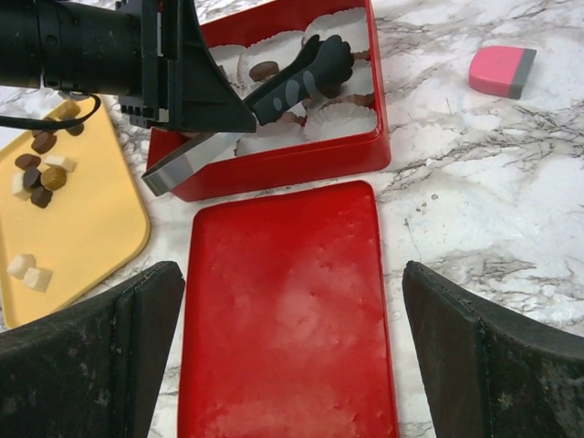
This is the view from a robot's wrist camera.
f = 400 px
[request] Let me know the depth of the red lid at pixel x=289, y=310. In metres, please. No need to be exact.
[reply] roughly 0.38 m
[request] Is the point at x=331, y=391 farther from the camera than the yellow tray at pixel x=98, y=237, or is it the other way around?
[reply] the yellow tray at pixel x=98, y=237
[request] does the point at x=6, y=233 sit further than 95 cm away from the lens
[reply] no
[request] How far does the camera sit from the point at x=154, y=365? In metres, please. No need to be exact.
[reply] roughly 0.12 m
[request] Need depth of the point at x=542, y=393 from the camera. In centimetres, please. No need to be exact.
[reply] roughly 6 cm
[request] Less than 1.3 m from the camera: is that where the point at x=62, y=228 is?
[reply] yes
